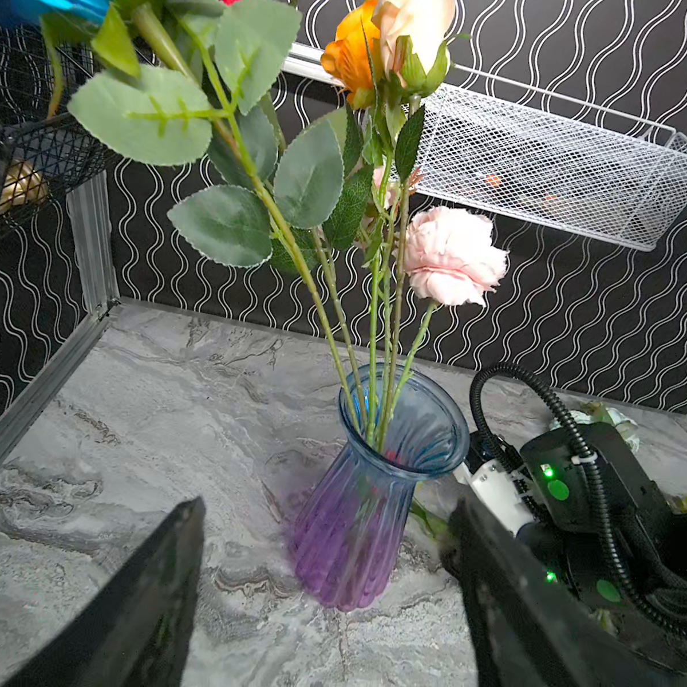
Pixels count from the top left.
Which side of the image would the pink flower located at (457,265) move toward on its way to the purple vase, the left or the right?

Left.

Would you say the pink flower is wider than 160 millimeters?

No.

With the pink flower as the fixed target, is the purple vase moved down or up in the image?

Up.

